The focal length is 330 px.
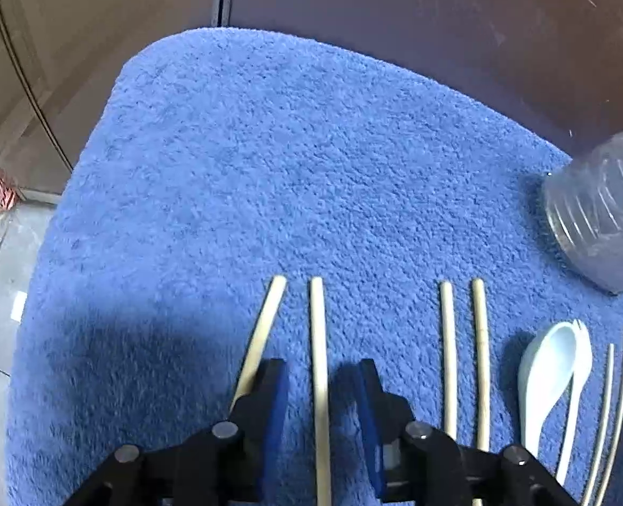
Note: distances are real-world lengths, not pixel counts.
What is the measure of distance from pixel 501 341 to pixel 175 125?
0.658ft

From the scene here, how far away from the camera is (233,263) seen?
13.1 cm

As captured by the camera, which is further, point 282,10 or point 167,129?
point 282,10

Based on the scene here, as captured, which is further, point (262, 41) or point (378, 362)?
point (262, 41)

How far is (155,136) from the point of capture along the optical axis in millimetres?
144

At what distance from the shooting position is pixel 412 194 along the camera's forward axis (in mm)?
163

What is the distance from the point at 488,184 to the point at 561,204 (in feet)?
0.170

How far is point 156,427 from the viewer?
0.329 ft

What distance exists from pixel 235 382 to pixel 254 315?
0.027 m

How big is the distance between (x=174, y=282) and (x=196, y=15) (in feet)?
0.667

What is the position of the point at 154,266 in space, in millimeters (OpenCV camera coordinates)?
(-64, 4, 123)

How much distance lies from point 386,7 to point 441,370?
8.63 inches

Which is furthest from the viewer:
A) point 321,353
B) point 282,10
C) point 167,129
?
point 282,10

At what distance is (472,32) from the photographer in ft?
0.547

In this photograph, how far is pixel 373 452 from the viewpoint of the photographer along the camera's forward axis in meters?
0.069

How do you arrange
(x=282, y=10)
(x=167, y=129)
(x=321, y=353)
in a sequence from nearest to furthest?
1. (x=321, y=353)
2. (x=167, y=129)
3. (x=282, y=10)

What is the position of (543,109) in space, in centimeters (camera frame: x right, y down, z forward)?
(18.9, -12.5, 20.3)

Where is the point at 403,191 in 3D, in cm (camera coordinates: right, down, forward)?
(4.7, -3.2, 16.2)

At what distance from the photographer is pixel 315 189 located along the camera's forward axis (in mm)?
151

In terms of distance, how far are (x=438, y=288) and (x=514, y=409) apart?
0.080 m

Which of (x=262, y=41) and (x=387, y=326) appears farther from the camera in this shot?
(x=262, y=41)

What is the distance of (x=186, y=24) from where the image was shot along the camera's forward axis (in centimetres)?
19.2

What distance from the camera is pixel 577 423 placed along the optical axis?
13.8 centimetres
